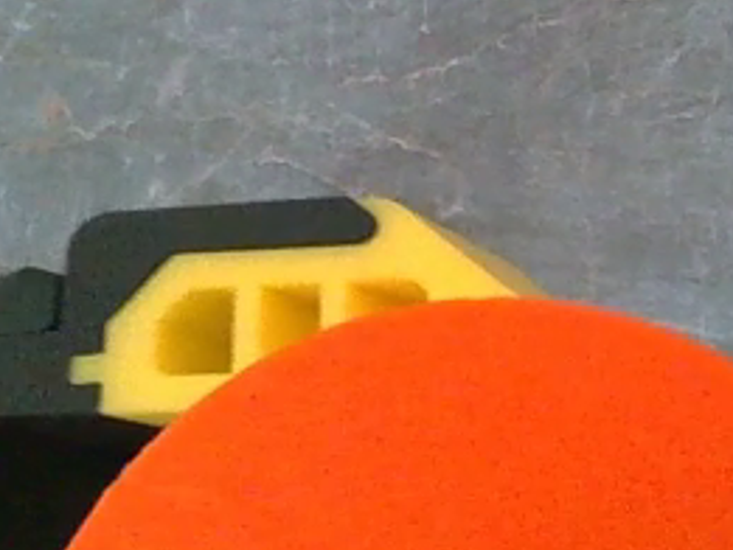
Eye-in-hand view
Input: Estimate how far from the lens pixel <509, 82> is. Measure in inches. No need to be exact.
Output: 15 inches
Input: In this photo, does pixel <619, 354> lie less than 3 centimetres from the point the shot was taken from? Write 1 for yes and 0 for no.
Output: 0
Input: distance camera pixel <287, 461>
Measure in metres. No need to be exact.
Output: 0.06 metres
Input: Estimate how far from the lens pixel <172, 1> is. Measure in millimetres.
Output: 485 millimetres
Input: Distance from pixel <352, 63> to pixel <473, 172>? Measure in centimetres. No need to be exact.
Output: 7 centimetres
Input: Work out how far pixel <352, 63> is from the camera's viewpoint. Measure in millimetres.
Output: 420 millimetres
